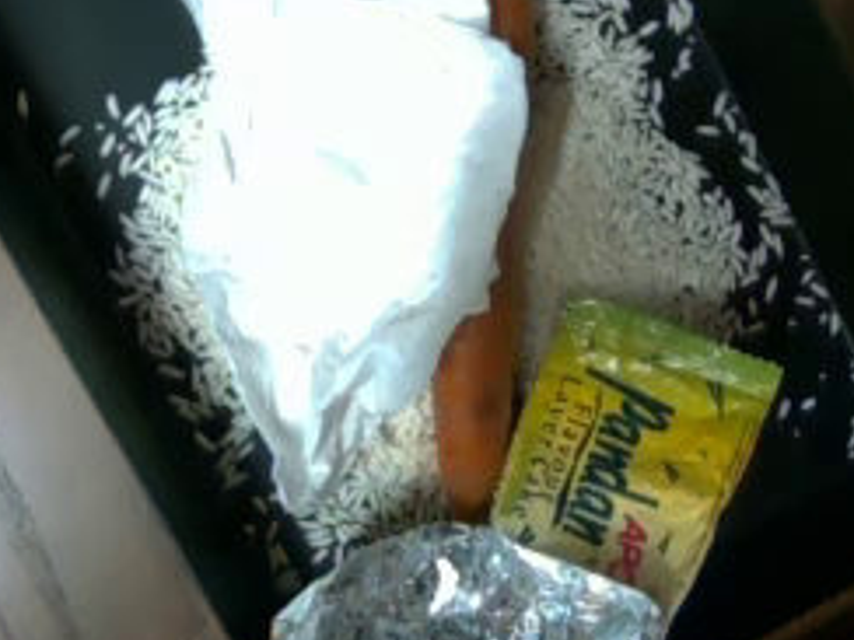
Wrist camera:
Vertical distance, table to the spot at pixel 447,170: 53 mm
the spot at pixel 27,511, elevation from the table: 0 mm
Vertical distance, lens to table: 291 mm
